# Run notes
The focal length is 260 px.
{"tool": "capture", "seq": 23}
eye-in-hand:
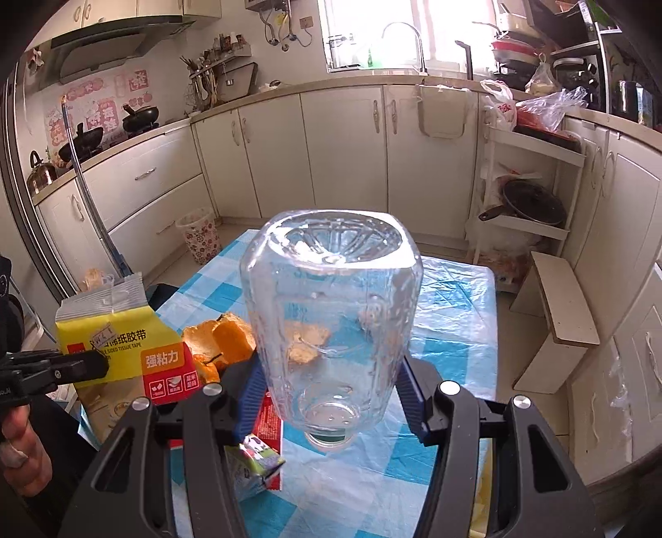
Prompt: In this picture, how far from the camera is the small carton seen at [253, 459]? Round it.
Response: 15 centimeters

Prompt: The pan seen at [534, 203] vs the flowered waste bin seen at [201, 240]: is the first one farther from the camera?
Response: no

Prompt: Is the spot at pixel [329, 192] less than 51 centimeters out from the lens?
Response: no

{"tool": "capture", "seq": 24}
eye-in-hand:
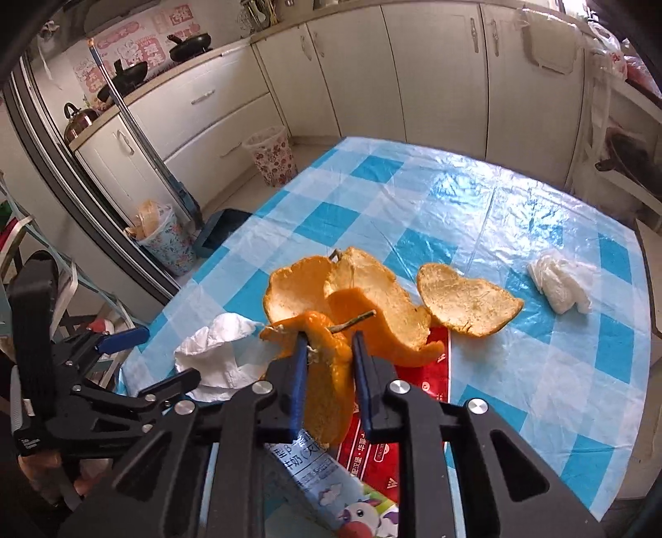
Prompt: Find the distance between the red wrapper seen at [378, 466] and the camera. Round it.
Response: 12 centimeters

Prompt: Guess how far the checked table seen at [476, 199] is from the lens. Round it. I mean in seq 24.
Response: 24 centimeters

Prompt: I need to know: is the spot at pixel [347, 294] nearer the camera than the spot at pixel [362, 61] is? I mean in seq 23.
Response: yes

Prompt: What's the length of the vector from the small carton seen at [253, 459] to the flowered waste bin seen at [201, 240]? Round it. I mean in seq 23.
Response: 123 centimeters

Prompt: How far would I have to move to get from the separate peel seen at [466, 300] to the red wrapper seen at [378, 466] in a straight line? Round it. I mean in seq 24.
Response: 14 centimeters

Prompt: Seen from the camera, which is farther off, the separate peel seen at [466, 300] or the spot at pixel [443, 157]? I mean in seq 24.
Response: the spot at pixel [443, 157]

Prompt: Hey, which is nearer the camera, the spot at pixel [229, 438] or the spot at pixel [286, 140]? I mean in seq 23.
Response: the spot at pixel [229, 438]

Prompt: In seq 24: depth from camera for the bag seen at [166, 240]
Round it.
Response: 83 centimeters

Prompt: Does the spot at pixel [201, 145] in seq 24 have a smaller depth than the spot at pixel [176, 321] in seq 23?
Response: no

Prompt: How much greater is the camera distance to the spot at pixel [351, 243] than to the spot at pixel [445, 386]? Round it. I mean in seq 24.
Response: 10 centimeters

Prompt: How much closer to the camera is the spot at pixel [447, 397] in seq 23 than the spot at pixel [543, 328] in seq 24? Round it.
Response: 8 centimeters

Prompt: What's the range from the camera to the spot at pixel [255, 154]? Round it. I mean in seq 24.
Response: 103 centimeters

